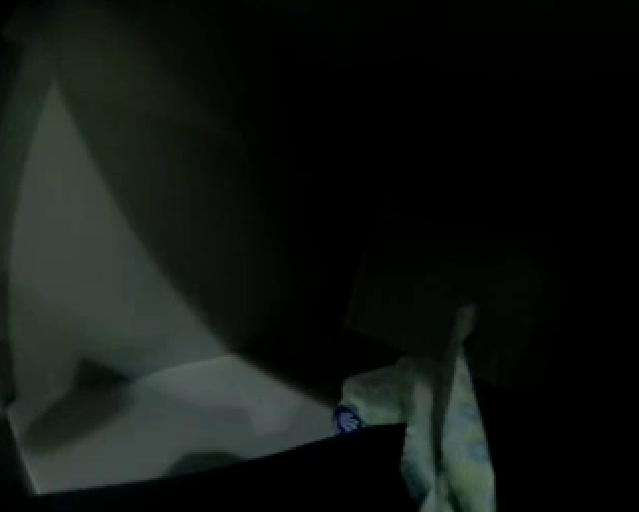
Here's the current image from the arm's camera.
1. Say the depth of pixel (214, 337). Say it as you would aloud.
Twenty-four centimetres
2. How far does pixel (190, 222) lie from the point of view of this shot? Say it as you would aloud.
Nineteen centimetres
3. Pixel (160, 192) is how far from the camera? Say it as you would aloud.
Seventeen centimetres
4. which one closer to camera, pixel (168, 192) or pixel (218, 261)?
Pixel (168, 192)
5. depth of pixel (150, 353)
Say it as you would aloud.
Twenty centimetres
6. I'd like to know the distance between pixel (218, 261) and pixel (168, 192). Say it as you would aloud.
Six centimetres
